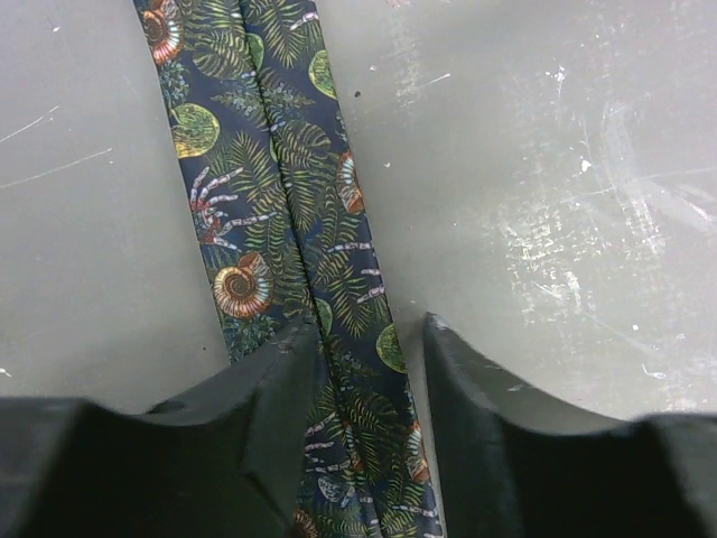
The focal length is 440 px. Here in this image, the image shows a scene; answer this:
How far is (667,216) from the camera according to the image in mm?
134

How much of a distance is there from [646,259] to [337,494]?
0.13m

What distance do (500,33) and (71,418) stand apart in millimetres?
150

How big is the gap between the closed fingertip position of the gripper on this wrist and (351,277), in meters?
0.02

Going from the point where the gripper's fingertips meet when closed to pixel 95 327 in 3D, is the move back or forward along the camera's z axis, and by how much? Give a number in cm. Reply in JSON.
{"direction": "forward", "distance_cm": 2.2}

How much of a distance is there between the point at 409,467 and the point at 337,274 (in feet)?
0.22

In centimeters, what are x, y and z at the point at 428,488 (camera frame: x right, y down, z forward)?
(2.1, 7.2, 14.3)

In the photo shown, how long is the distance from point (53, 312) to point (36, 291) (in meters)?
0.01

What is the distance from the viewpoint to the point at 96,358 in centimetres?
17.2

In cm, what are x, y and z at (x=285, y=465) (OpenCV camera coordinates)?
(-1.6, 4.0, 9.0)

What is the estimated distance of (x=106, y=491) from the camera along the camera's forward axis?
37 mm

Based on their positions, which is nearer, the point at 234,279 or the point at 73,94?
the point at 234,279

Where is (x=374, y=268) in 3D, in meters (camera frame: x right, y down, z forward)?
(0.003, 0.000, 0.135)

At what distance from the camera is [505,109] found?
13.9cm

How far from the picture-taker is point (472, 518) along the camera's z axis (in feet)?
0.24

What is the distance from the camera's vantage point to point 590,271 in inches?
5.49

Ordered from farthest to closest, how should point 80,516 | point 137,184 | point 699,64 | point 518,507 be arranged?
point 137,184 → point 699,64 → point 518,507 → point 80,516

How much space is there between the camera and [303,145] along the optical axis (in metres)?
0.13

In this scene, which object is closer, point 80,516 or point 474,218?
point 80,516

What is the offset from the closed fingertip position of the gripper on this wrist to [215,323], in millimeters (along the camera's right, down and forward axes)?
(-56, 1, 13)

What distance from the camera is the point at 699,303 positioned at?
0.14m

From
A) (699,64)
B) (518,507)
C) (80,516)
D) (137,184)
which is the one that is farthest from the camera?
(137,184)

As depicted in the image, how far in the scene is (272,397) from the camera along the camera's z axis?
3.27 inches

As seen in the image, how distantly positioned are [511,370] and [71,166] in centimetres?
17.9

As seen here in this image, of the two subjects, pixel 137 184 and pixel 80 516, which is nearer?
pixel 80 516

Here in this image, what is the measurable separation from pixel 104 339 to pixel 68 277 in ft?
0.09

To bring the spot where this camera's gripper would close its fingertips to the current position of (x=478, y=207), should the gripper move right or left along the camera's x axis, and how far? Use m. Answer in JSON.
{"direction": "right", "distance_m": 0.037}
